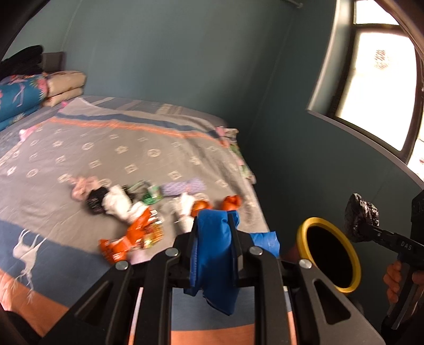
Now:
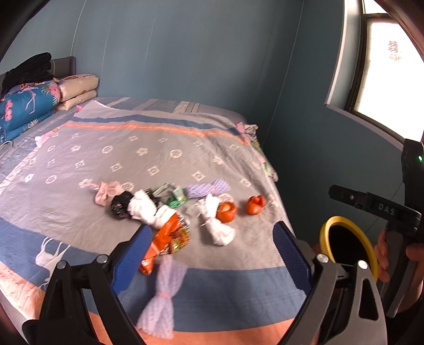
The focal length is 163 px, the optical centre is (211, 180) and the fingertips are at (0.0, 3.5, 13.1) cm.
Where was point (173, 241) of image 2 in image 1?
[146, 237]
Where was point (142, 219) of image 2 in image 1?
[116, 214]
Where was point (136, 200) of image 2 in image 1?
[111, 195]
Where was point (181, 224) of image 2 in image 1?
[153, 220]
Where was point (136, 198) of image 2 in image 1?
[111, 193]
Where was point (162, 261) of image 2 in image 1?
[133, 255]
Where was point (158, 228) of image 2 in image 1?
[131, 223]
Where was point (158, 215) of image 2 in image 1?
[132, 211]
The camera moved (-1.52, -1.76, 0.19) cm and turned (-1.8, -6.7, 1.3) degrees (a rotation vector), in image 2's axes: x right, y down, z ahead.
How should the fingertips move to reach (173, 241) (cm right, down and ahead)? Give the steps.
Same point in image 1: (146, 237)
Lens distortion: too large to triangulate
Depth by eye: about 30.3 cm
Right of the camera: about -7.7 cm
Down from the camera: about 12.3 cm
Offset = (right, down, depth) - fingertips = (-7.7, 12.3, 30.3) - (0.0, 3.5, 13.1) = (-7.7, 8.8, 17.2) cm
Would the fingertips close on that exact spot? no
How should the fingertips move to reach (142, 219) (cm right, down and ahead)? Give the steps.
Same point in image 1: (116, 214)
Lens distortion: too large to triangulate
Depth by eye: about 32.6 cm
Right of the camera: about -15.2 cm
Down from the camera: about 8.6 cm
Offset = (right, down, depth) - fingertips = (-15.2, 8.6, 32.6) - (0.0, 3.5, 13.1) = (-15.2, 5.1, 19.5) cm
Would the fingertips close on that exact spot? no
